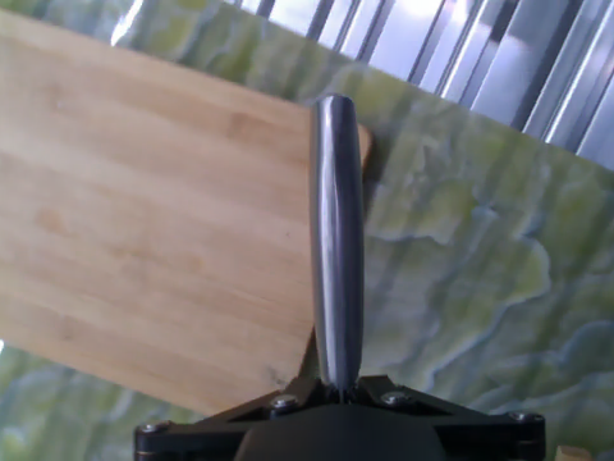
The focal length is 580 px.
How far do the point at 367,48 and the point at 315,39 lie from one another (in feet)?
0.126

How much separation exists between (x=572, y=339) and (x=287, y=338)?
20.3 centimetres

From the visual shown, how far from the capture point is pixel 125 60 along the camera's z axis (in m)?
0.423

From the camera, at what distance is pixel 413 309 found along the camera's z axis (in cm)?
41.8

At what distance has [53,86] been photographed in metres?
0.433

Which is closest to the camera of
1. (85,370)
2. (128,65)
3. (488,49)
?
(488,49)

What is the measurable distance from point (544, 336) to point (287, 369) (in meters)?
0.186

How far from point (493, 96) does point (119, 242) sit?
0.289m

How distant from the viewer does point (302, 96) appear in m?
0.419

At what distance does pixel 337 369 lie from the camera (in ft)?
0.496

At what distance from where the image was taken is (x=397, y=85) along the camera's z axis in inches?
15.98

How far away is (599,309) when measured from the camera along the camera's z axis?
15.49 inches

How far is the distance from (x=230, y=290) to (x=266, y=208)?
0.066 m

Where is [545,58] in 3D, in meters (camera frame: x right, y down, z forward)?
(0.164, -0.119, 0.388)

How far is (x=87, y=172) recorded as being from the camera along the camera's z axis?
0.435 meters

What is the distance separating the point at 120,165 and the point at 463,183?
0.811 ft

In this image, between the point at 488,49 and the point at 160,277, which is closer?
the point at 488,49

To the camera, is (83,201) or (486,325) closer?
(486,325)

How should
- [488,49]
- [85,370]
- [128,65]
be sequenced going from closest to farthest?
[488,49]
[128,65]
[85,370]

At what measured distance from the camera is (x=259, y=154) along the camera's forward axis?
41.2cm

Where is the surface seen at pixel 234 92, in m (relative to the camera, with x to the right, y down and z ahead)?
(-0.051, -0.097, 0.411)

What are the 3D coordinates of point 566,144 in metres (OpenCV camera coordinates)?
(0.180, -0.060, 0.390)

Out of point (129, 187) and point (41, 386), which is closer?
point (129, 187)
